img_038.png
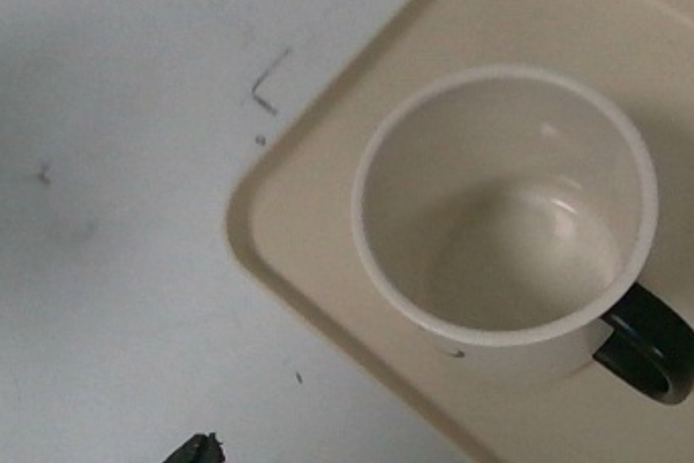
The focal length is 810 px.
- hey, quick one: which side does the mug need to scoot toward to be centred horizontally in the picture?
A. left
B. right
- A
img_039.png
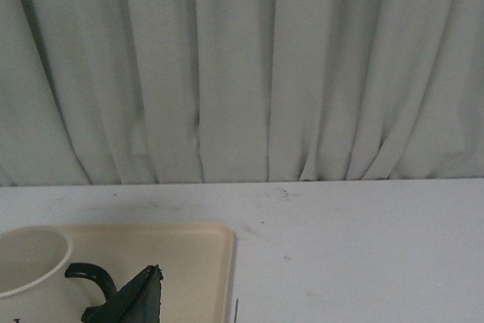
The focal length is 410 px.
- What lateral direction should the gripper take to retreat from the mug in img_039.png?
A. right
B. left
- A
